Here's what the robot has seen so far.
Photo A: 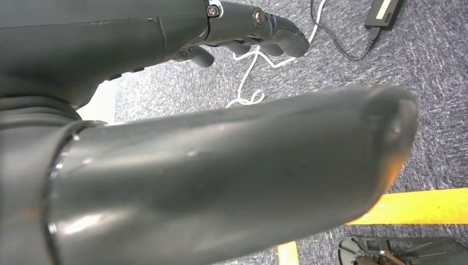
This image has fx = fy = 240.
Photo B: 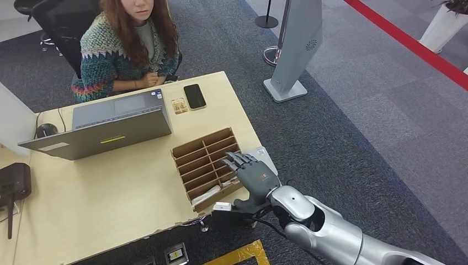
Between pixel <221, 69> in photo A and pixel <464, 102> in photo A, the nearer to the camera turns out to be pixel <464, 102> in photo A.
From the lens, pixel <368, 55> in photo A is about 53.0 cm away.
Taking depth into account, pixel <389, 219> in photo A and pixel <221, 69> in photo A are 61.0 cm apart.
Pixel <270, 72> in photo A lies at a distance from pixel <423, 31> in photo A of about 34.6 cm.
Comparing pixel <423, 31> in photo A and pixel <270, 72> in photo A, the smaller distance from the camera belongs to pixel <423, 31> in photo A.
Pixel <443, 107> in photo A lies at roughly 44.6 cm from the camera.
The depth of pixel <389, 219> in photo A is 47.4 cm.
